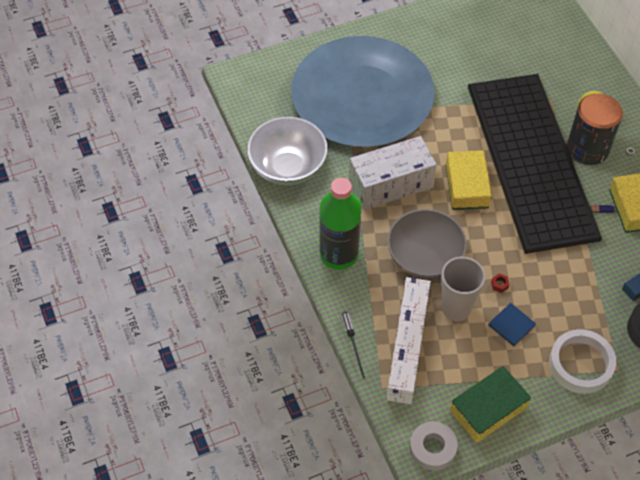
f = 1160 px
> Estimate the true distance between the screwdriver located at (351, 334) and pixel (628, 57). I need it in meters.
0.75
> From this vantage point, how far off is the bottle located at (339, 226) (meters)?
1.77
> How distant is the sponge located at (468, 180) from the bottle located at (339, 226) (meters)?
0.28
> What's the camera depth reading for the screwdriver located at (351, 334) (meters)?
1.80
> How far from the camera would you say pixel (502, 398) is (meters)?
1.71
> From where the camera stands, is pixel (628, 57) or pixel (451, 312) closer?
pixel (451, 312)
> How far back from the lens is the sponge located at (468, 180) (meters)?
1.92
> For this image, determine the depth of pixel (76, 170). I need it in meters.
2.86
